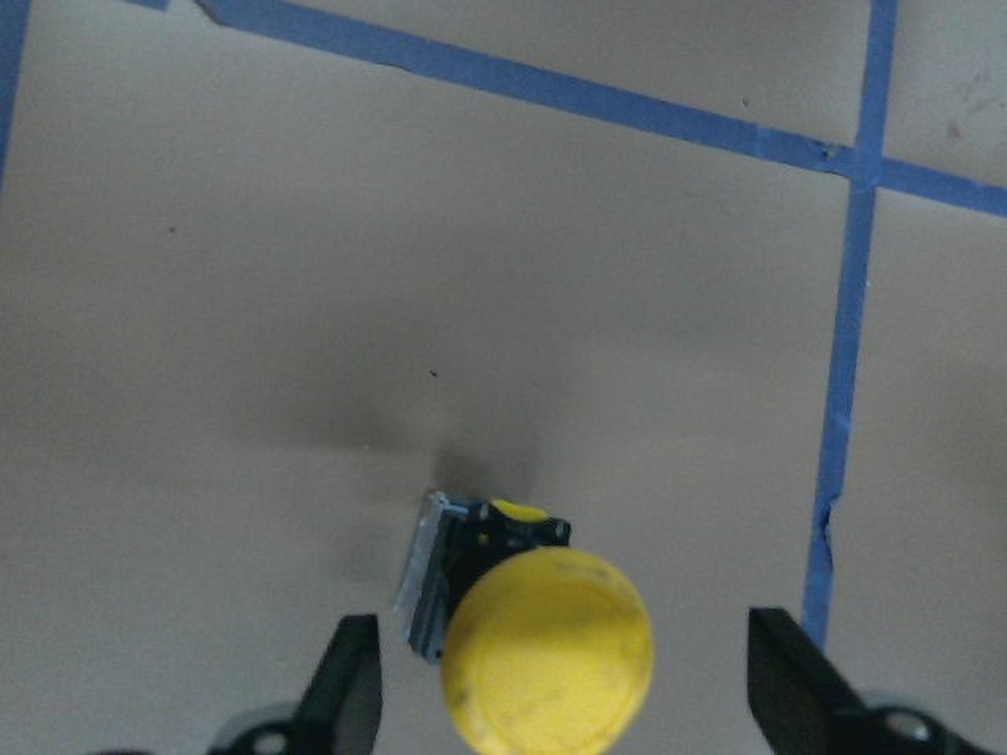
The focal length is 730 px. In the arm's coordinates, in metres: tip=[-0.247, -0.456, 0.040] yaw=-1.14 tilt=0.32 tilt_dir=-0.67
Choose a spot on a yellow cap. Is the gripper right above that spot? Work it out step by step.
Yellow cap: at (546, 661)
Spot straight below the gripper: (560, 640)
Offset right in the image ≈ -0.015 m
Offset up in the image ≈ 0.008 m, after correcting for the viewing angle (in raw pixels, the point is below the landing spot)
Image right, in the arm's axes = (cos(yaw), sin(yaw)) = (cos(-1.14), sin(-1.14)) = (0.418, -0.909)
Image up, in the arm's axes = (-sin(yaw), cos(yaw)) = (0.909, 0.418)
Move = offset right * image right + offset up * image up = -0.015 * (0.418, -0.909) + 0.008 * (0.909, 0.418) = (0.001, 0.017) m
Target = tip + move = (-0.247, -0.456) + (0.001, 0.017) = (-0.246, -0.439) m
Length of the move = sqrt(0.001^2 + 0.017^2) = 0.017 m
Lined up (within 0.02 m)? 0.017 < 0.02, so yes
